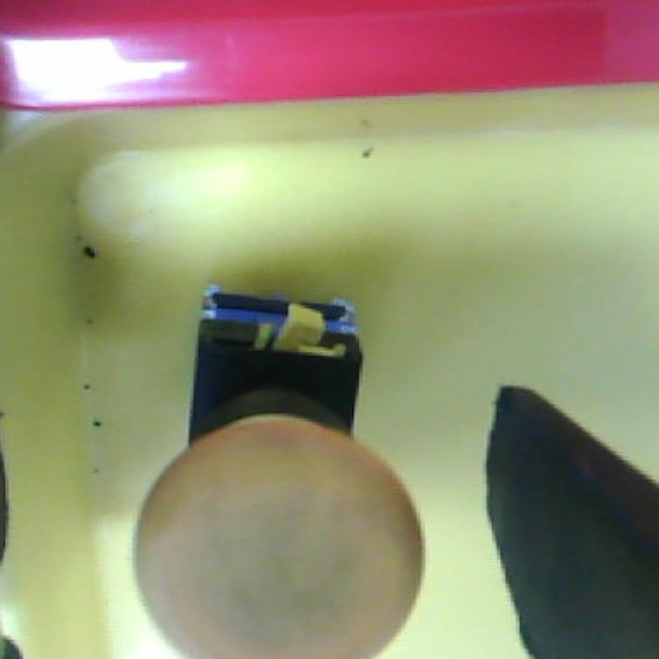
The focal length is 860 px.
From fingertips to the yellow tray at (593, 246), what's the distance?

About 10.2 centimetres

